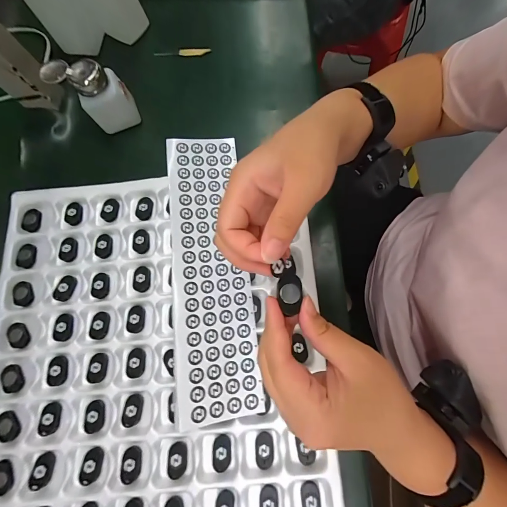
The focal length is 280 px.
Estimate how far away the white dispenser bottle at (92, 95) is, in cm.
35.5
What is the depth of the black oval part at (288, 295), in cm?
19.5
